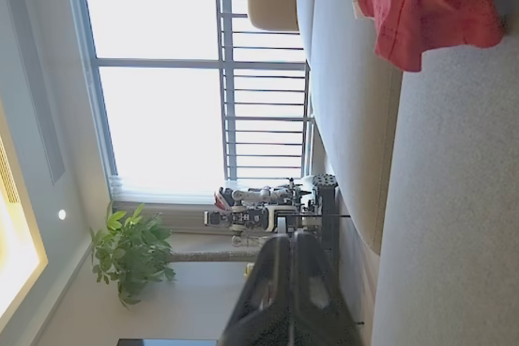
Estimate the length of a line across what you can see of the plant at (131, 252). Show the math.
Physical size ≈ 76.7 cm
Endpoints: (128, 212), (136, 302)
Size in the image = √((136 - 128)² + (302 - 212)²) = 90 px
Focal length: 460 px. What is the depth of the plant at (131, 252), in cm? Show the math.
Depth = focal length × physical size / size in the image = 460 × 76.7 / 90 = 392.0 cm
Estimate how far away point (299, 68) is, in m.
4.149
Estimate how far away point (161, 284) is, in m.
4.020
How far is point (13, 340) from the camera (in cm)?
323.3
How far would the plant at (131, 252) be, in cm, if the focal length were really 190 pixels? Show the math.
Depth = focal length × physical size / size in the image = 190 × 76.7 / 90 = 161.9 cm
